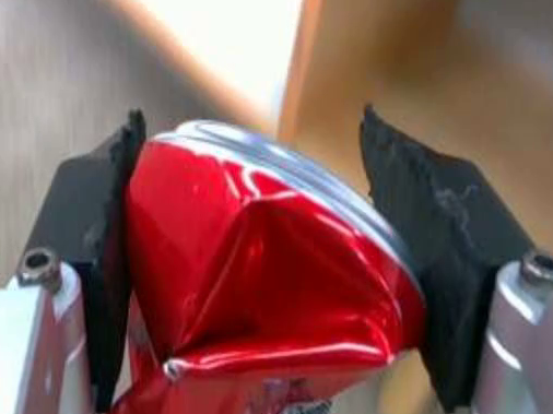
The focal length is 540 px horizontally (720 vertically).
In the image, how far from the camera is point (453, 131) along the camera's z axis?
0.500 meters

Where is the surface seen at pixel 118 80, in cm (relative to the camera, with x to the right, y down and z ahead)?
(-21.5, -12.9, 69.9)

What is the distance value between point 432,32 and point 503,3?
0.084m

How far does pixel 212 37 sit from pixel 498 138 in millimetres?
268

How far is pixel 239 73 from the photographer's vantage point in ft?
1.457

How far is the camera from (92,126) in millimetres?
642

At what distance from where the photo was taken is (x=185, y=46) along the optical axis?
0.482m

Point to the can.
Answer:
(254, 258)

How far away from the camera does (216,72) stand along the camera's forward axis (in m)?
0.463

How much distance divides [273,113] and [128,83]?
34.0 centimetres

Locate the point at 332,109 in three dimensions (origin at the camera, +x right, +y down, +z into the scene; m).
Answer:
(0.046, -0.063, 0.463)

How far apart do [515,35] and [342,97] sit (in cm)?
24.9

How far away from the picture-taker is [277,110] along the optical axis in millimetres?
430

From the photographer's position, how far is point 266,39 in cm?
41.4

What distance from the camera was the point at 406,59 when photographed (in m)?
0.542
